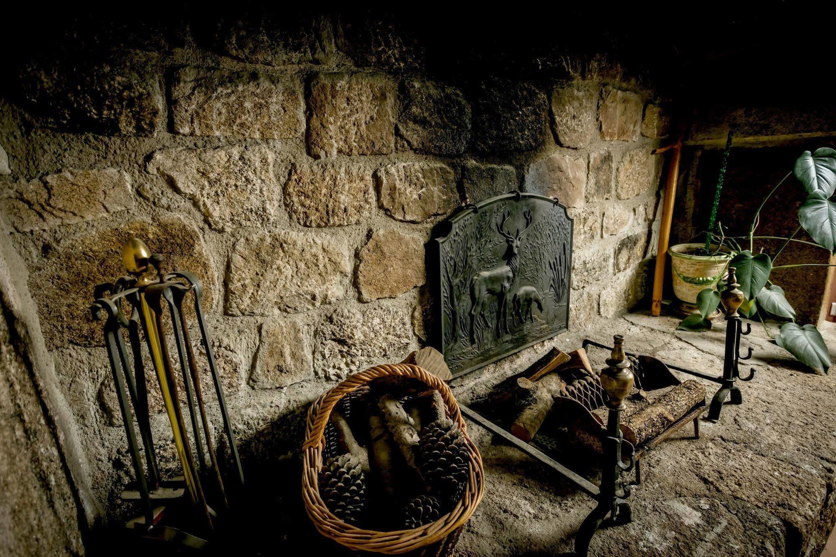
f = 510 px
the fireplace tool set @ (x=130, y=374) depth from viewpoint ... 86.2 centimetres
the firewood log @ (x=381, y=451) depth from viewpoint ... 117.1 centimetres
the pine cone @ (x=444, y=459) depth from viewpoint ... 107.6 centimetres
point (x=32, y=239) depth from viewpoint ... 100.2 centimetres
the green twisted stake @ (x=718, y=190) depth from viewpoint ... 212.5 centimetres
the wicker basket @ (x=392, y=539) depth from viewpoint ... 89.5 centimetres
